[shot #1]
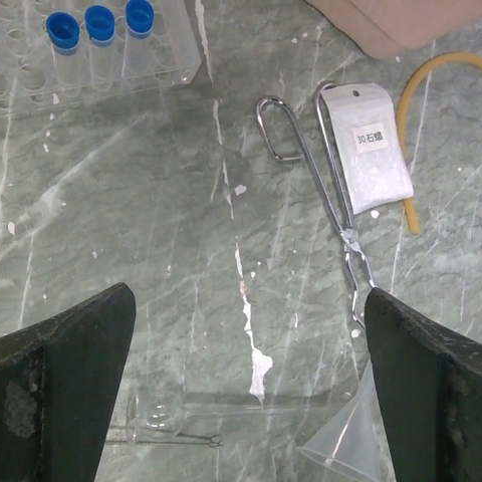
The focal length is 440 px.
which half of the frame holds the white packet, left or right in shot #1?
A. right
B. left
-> A
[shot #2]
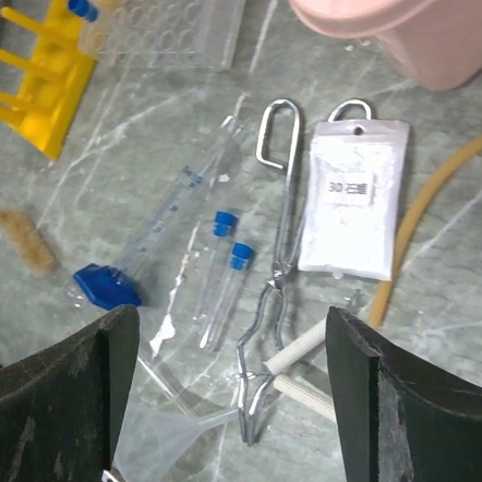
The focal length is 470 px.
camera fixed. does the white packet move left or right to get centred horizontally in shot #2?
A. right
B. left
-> B
